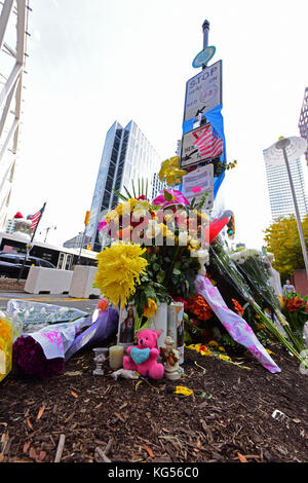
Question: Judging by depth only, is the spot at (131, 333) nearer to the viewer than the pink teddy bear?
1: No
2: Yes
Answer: 1

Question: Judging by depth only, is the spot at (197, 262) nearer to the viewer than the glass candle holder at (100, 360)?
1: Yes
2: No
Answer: 2

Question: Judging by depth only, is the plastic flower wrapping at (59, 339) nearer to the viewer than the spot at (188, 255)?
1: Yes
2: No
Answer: 1

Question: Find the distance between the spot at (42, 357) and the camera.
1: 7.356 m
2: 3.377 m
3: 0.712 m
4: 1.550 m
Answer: 3

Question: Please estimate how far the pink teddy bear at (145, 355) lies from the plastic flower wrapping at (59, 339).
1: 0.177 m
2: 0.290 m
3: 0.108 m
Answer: 2

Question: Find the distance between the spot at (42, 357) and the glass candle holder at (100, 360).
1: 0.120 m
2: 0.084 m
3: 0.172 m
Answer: 3

